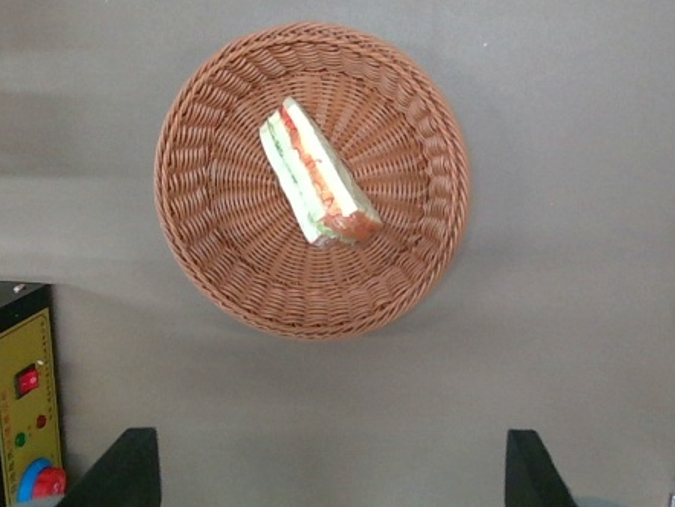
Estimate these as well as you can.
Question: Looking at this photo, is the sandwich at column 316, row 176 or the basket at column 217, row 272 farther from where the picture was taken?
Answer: the basket

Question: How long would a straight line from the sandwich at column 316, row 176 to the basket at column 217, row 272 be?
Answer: 16.2 cm

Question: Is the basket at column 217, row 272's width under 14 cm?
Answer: no

